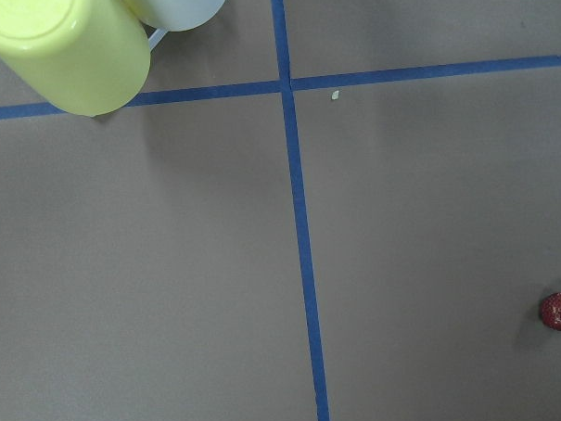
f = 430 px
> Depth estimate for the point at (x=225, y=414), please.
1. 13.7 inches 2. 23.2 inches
1
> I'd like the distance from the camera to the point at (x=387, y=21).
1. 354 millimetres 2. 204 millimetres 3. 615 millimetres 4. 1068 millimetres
1
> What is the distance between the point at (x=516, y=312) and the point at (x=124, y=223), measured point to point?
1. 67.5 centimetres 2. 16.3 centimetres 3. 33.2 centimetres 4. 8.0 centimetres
3
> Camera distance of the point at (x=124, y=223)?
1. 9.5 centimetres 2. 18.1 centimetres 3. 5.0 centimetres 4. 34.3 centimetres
4
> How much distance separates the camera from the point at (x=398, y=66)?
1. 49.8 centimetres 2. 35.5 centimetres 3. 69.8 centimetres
2
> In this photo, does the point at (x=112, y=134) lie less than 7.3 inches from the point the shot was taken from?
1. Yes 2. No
2
